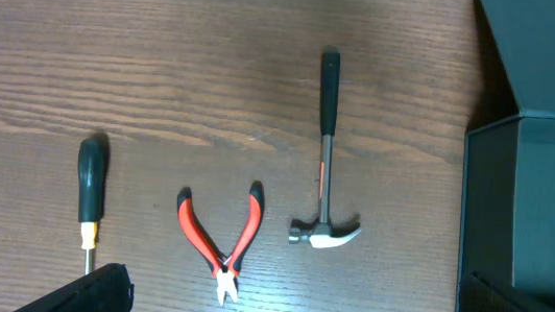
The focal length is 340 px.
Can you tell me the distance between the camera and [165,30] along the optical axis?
341 mm

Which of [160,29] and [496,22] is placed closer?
[496,22]

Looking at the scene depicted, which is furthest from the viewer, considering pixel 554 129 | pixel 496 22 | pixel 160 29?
pixel 160 29

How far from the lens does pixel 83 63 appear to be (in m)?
0.34

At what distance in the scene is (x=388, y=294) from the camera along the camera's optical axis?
30.2cm

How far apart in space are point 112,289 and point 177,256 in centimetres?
24.1

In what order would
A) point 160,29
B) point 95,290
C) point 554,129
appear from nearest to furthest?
1. point 95,290
2. point 554,129
3. point 160,29

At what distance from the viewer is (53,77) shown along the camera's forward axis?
34.2 centimetres

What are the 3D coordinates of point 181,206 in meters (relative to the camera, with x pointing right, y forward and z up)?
(-0.087, 0.313, -0.046)

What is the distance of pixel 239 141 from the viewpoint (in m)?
0.33

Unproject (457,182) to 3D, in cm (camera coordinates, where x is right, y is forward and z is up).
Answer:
(17.0, 30.9, -2.5)

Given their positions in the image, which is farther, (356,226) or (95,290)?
(356,226)

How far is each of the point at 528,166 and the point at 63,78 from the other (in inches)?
17.87

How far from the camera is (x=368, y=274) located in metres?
0.30

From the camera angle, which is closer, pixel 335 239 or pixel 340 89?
pixel 335 239

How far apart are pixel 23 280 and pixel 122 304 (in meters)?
0.31

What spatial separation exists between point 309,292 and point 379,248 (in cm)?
7.6

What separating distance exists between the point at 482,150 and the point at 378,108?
3.89 inches

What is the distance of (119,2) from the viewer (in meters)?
0.35

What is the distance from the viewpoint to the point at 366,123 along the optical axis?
320 mm

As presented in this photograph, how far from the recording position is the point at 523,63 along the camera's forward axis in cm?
25.6

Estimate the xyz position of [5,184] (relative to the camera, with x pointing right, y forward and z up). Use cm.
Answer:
(-25.8, 33.3, -2.7)

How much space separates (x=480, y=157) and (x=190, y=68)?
0.28 meters
